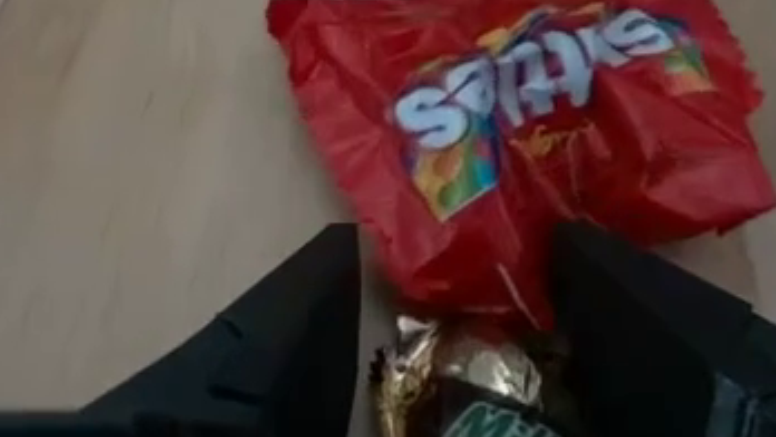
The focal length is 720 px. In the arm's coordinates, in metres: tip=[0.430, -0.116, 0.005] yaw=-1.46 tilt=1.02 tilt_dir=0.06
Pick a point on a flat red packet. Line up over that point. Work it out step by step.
Flat red packet: at (536, 112)
Spot straight below the gripper: (450, 256)
Gap right in the image ≈ 0.009 m
Gap up in the image ≈ 0.011 m
Image right, in the arm's axes = (cos(yaw), sin(yaw)) = (cos(-1.46), sin(-1.46)) = (0.111, -0.994)
Image up, in the arm's axes = (-sin(yaw), cos(yaw)) = (0.994, 0.111)
Move = gap right * image right + gap up * image up = 0.009 * (0.111, -0.994) + 0.011 * (0.994, 0.111) = (0.012, -0.008) m
Goal = tip + move = (0.430, -0.116) + (0.012, -0.008) = (0.442, -0.124) m
Length of the move = sqrt(0.012^2 + (-0.008)^2) = 0.014 m
Already lined up (within 0.02 m)? 0.014 < 0.02, so yes
